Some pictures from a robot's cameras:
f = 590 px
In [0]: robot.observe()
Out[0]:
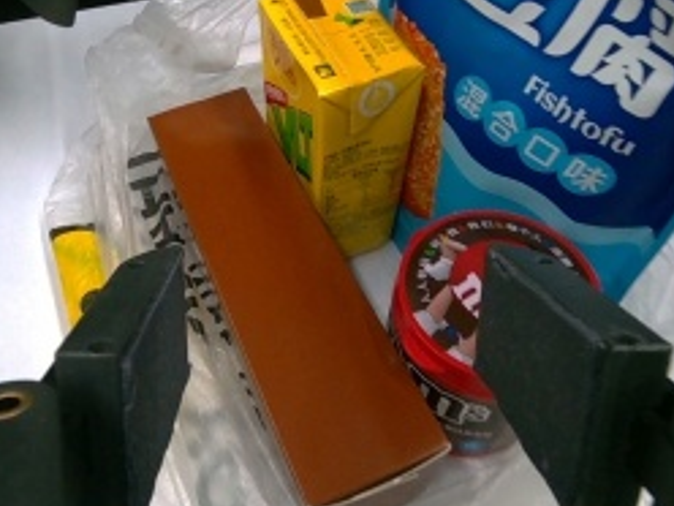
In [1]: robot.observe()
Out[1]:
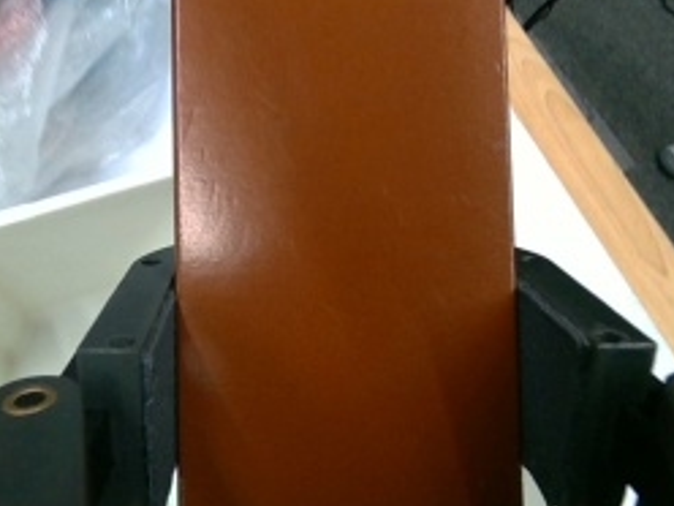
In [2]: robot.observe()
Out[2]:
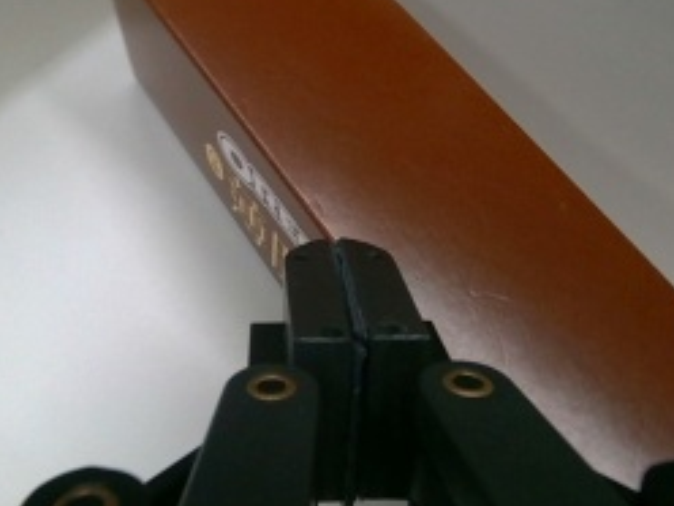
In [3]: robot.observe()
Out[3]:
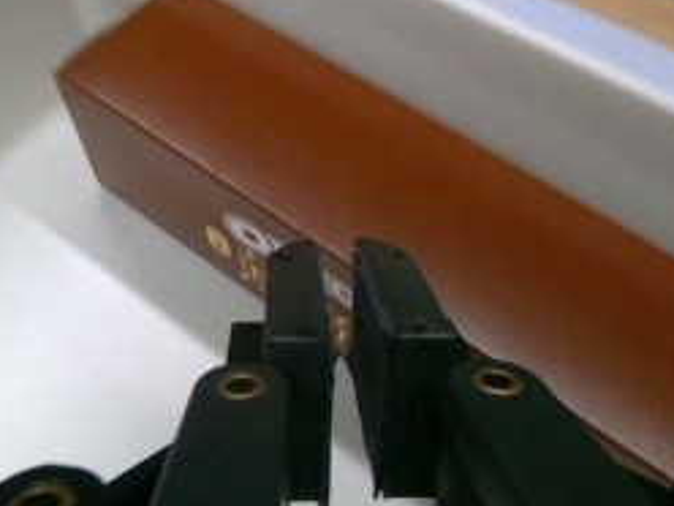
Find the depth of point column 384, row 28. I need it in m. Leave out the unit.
0.151
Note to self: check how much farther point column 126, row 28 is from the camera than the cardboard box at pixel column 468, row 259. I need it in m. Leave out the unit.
0.024
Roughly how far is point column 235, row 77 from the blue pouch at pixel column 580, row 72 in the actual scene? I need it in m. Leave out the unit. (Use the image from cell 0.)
0.175
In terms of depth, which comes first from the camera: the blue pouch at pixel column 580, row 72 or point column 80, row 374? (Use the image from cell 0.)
point column 80, row 374
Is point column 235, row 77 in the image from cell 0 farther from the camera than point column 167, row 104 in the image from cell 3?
yes
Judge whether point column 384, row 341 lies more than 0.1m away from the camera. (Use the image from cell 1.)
no
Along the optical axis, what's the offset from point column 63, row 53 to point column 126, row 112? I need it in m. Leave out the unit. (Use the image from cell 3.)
-0.048
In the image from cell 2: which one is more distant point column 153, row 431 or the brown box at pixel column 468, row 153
point column 153, row 431
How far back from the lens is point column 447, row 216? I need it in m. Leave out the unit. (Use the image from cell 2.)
0.103
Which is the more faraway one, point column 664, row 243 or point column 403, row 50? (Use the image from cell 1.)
point column 664, row 243
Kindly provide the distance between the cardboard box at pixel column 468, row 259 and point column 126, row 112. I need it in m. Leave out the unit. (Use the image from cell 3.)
0.092
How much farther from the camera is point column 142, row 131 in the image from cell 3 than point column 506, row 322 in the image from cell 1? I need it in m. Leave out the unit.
0.063
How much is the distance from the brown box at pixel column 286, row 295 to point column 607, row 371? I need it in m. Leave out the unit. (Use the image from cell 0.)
0.146
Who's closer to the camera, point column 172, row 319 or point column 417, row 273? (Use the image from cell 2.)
point column 417, row 273
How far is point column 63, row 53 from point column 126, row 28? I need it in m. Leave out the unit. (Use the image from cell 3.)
0.049
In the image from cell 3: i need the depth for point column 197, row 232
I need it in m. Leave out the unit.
0.174
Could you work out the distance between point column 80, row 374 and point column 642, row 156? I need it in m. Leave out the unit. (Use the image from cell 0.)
0.160
